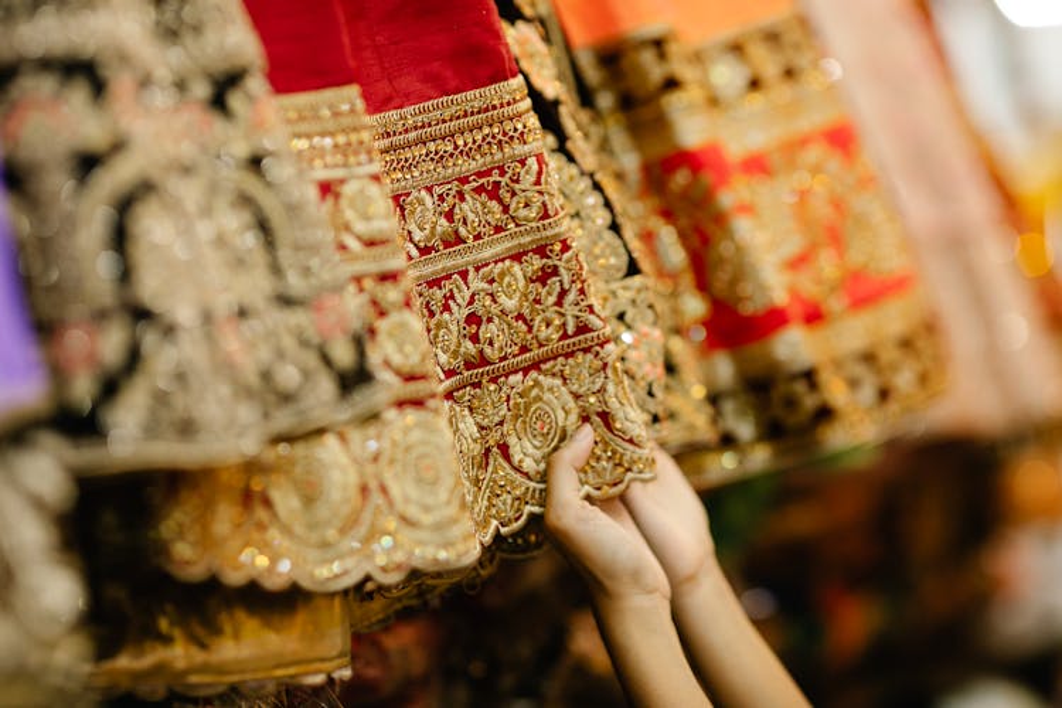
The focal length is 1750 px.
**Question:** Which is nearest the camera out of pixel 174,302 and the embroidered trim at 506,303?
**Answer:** pixel 174,302

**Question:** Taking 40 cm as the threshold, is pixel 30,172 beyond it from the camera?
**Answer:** yes

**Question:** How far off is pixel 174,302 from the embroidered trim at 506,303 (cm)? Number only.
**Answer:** 24

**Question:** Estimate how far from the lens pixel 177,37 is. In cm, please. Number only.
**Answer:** 83

